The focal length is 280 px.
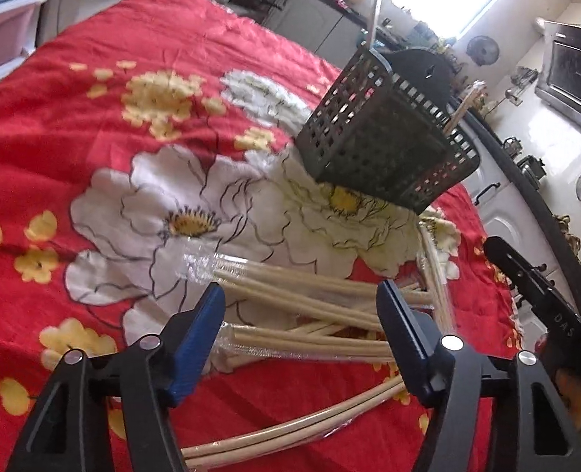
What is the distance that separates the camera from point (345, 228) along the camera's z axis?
0.227m

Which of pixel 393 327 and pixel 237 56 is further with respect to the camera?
pixel 237 56

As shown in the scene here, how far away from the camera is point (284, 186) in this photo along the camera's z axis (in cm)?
21.3

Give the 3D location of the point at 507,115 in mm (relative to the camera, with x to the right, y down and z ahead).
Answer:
(1637, -881, 1503)

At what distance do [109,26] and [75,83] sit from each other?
0.139 metres

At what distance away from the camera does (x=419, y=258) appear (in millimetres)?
274

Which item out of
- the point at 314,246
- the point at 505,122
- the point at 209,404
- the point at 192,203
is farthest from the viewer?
the point at 505,122

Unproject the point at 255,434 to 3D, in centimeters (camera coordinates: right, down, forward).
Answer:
(-1.6, 8.9, 10.1)

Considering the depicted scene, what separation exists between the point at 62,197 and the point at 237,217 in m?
0.107

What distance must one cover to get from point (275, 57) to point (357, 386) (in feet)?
1.457

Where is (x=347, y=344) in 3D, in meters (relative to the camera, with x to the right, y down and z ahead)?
(0.033, 0.065, 0.156)

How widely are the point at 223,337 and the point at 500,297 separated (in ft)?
1.455

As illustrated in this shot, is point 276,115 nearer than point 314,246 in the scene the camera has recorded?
No

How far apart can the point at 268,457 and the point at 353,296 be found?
0.391 ft

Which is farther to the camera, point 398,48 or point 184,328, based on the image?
point 398,48

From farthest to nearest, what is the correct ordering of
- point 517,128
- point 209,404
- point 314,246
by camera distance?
point 517,128 > point 314,246 > point 209,404

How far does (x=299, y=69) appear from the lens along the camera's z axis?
397mm

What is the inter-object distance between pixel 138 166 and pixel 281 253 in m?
0.102

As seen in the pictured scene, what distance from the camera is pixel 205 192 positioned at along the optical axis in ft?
0.537

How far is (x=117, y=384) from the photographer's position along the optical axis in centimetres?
6.1

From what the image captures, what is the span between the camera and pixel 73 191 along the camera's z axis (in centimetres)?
11.3

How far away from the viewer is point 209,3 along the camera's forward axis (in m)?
0.398

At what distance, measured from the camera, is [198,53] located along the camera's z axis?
26.2 cm
